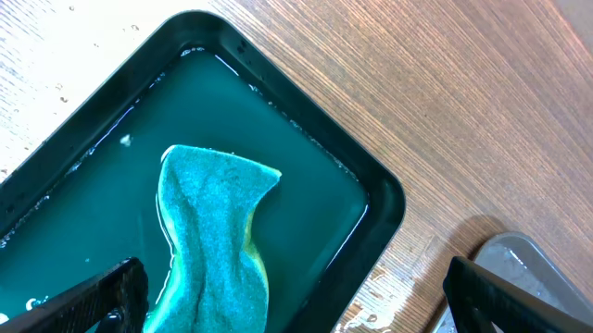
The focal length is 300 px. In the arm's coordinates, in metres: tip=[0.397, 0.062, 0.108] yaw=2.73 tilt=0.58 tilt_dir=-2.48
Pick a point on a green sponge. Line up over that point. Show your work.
Green sponge: pixel (215, 184)
Where the gripper would land: (251, 230)
Gap right in the image ≈ -0.021 m
Gap up in the image ≈ 0.027 m
Image right, in the arm's axes = (cos(yaw), sin(yaw)) = (cos(2.73), sin(2.73)) = (-0.916, 0.400)
Image up, in the arm's axes = (-sin(yaw), cos(yaw)) = (-0.400, -0.916)
Move = gap right * image right + gap up * image up = -0.021 * (-0.916, 0.400) + 0.027 * (-0.400, -0.916) = (0.008, -0.033) m
Target = tip + move = (0.397, 0.062) + (0.008, -0.033) = (0.405, 0.029) m
Distance to move = sqrt(0.008^2 + (-0.033)^2) = 0.034 m
Lined up already (within 0.02 m)? 0.034 >= 0.02, so no
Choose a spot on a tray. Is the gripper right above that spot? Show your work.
Tray: pixel (196, 81)
Where the gripper would land: (251, 230)
Gap right in the image ≈ -0.034 m
Gap up in the image ≈ 0.094 m
Image right, in the arm's axes = (cos(yaw), sin(yaw)) = (cos(2.73), sin(2.73)) = (-0.916, 0.400)
Image up, in the arm's axes = (-sin(yaw), cos(yaw)) = (-0.400, -0.916)
Move = gap right * image right + gap up * image up = -0.034 * (-0.916, 0.400) + 0.094 * (-0.400, -0.916) = (-0.006, -0.100) m
Target = tip + move = (0.397, 0.062) + (-0.006, -0.100) = (0.391, -0.038) m
Distance to move = sqrt((-0.006)^2 + (-0.100)^2) = 0.100 m
Lined up (within 0.02 m)? 0.100 >= 0.02, so no
